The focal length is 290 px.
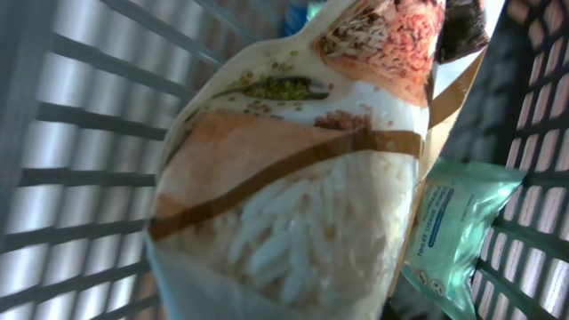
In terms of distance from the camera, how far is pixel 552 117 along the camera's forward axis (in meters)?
0.172

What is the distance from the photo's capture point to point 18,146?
153 millimetres

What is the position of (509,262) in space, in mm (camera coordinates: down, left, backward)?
(62, -136, -174)

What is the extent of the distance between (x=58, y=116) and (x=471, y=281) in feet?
0.974

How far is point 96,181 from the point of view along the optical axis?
0.605 ft

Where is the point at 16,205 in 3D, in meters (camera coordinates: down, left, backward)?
(0.025, 0.148, -0.157)

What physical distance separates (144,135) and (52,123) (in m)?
0.053

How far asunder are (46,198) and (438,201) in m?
0.261

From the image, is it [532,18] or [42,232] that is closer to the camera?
[42,232]

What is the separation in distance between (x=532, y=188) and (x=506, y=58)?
12.7 centimetres

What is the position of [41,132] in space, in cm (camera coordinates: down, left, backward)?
(-1.5, 13.5, -15.8)

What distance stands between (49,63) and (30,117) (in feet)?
0.102

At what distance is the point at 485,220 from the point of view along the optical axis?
203 mm

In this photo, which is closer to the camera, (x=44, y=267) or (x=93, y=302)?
(x=44, y=267)

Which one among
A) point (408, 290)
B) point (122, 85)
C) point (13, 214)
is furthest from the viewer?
point (408, 290)

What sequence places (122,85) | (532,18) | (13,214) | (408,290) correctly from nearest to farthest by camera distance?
(13,214), (122,85), (532,18), (408,290)

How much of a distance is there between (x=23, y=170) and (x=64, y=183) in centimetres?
2.0

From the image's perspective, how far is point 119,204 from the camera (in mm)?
199

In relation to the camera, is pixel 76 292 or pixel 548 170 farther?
pixel 76 292

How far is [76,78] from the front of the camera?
0.540ft

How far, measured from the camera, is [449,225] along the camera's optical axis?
0.679ft

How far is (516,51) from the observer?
0.231 m

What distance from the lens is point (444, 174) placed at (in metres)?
0.236
